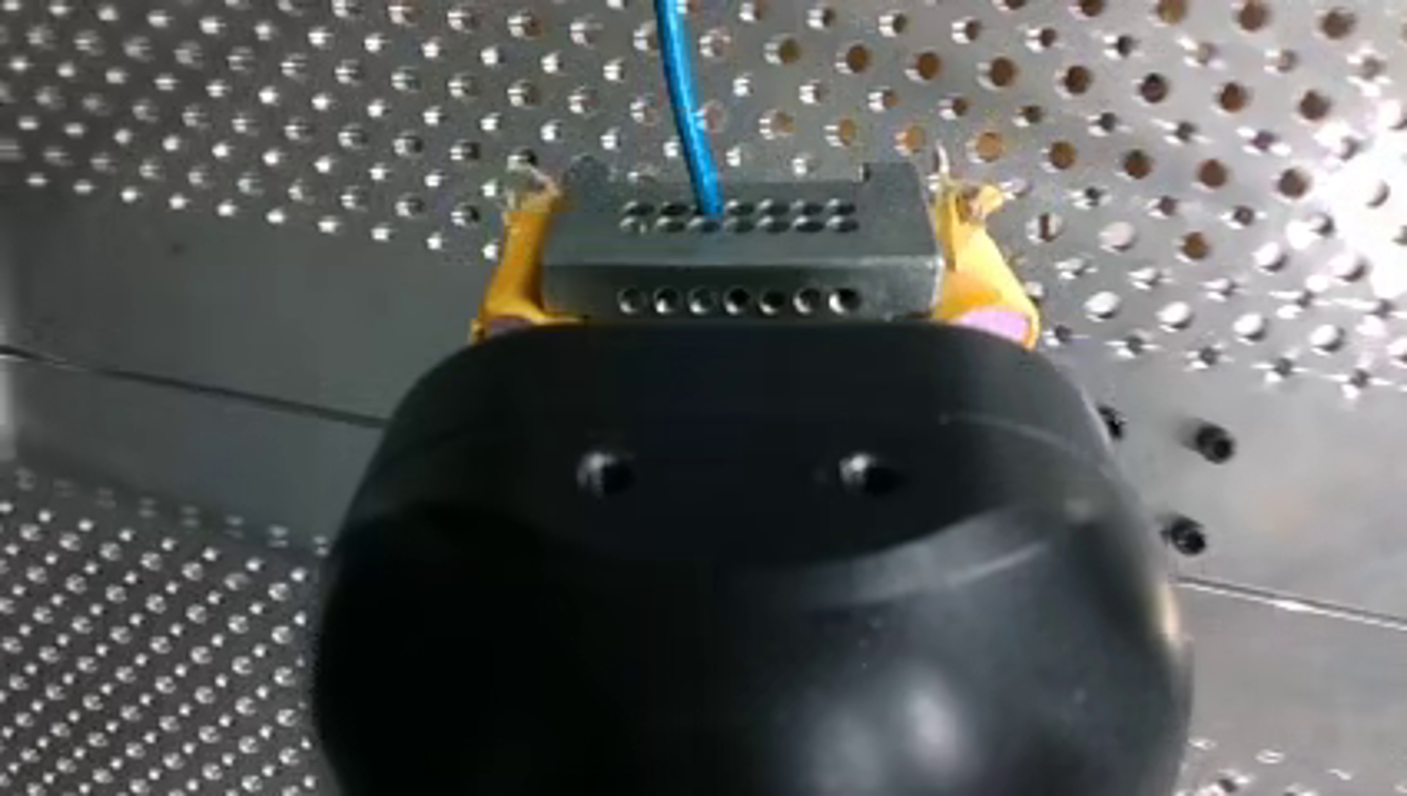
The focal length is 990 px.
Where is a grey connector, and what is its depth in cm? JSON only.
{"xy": [817, 250], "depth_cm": 12.0}
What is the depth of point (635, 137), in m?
0.314
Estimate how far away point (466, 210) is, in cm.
33.9
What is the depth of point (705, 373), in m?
0.089
